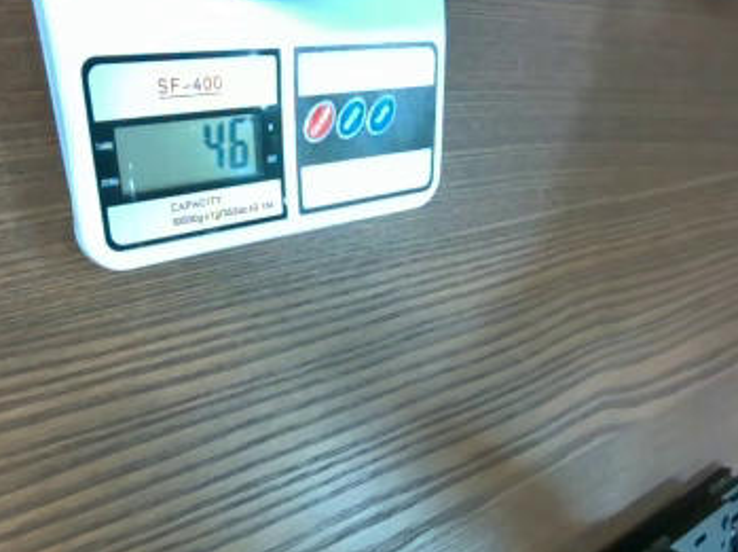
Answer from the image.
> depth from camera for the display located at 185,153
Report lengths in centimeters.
Roughly 21.3cm from the viewpoint.
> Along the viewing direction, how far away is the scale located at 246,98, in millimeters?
Looks like 219mm.
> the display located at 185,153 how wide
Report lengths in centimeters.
It measures about 1.9cm.
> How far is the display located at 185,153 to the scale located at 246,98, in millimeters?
It comes to 28mm.
